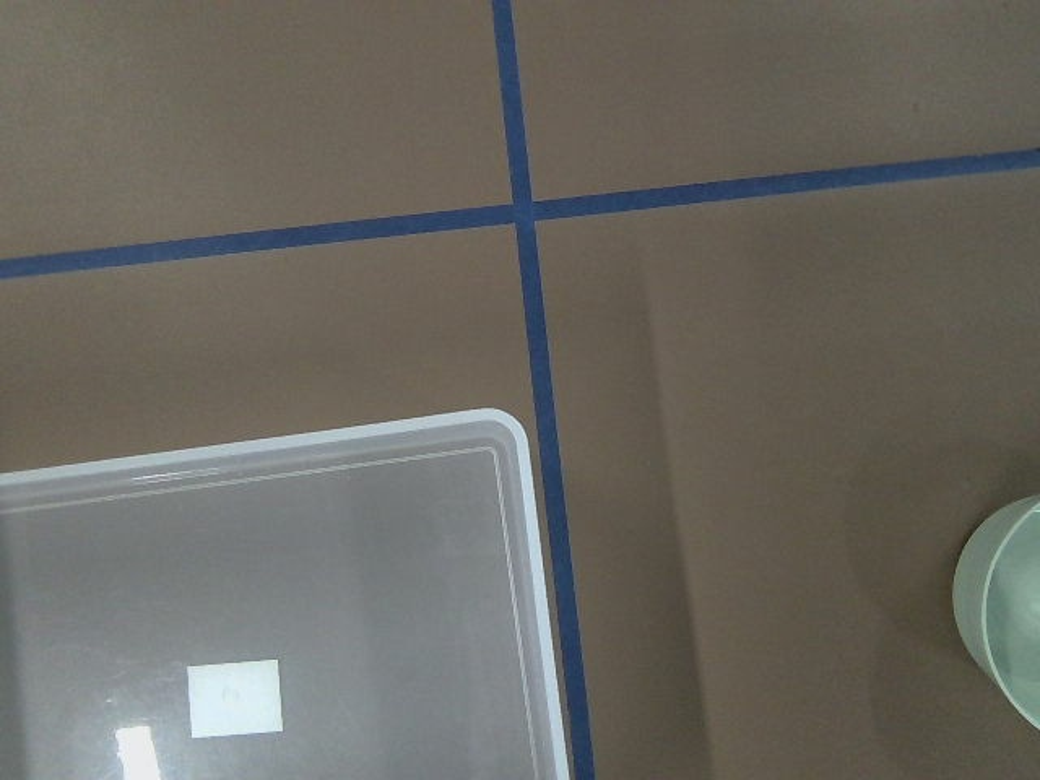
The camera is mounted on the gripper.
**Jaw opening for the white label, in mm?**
46 millimetres.

